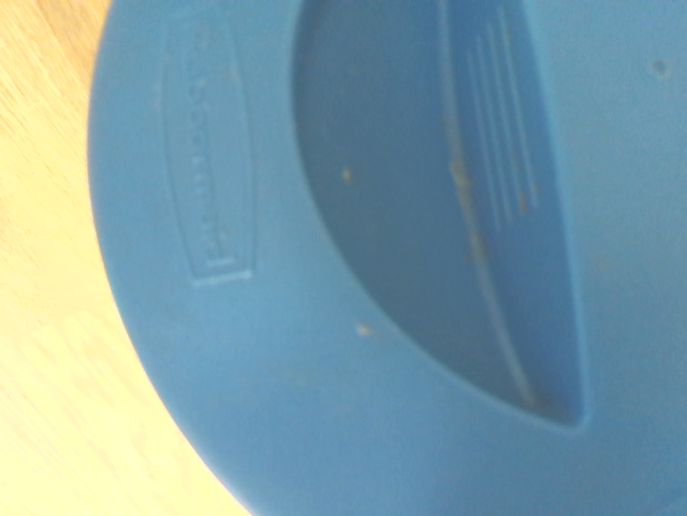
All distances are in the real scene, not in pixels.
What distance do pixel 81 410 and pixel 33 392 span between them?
0.091ft

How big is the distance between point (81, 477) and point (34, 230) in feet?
0.594

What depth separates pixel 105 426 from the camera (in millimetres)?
389

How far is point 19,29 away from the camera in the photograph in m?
0.265

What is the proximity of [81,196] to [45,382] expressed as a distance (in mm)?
118

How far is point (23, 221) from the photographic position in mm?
310

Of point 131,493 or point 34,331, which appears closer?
point 34,331

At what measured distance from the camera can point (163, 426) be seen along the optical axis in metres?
0.397

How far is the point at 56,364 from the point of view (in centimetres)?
35.7

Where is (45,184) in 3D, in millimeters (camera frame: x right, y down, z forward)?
(-138, -31, 303)

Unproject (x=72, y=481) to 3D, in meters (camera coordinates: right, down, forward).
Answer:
(-0.171, 0.144, 0.412)

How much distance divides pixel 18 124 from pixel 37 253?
66mm

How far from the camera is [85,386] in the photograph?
1.212 feet

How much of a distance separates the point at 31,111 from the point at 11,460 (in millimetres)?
222

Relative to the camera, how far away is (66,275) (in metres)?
0.330

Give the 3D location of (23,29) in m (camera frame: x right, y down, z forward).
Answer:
(-0.130, -0.090, 0.265)

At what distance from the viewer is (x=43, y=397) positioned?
0.368 m

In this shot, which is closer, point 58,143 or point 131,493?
point 58,143

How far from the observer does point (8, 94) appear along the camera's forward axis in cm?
27.8

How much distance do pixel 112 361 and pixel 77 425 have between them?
0.053 metres
